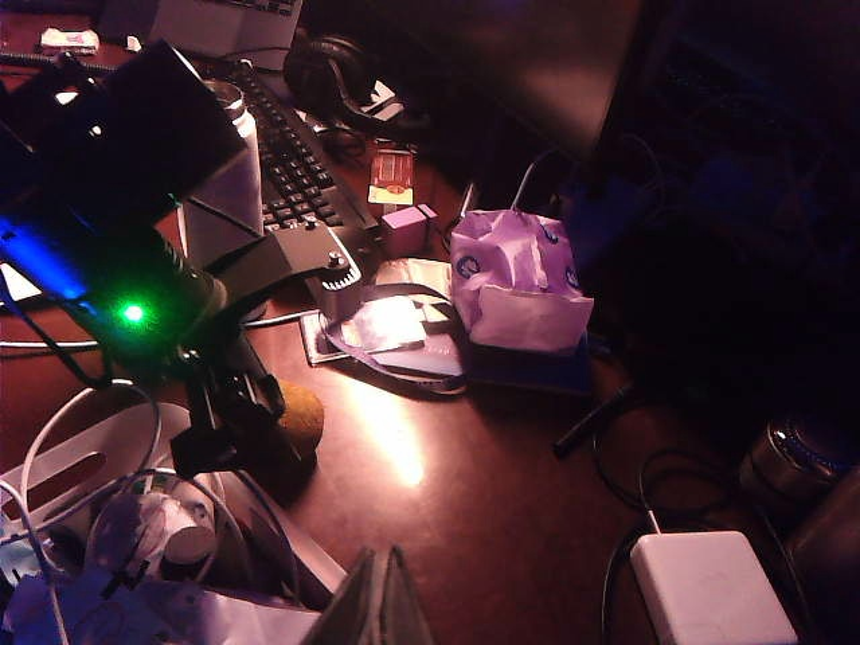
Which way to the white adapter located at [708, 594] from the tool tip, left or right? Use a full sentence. Compared with the jaws, the white adapter located at [708, 594] is off to the right.
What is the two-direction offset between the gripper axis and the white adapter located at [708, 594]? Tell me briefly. Shift 176mm to the right and 269mm down.
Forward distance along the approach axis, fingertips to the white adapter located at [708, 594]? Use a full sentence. The axial distance from the jaws to the white adapter located at [708, 594] is 182mm.
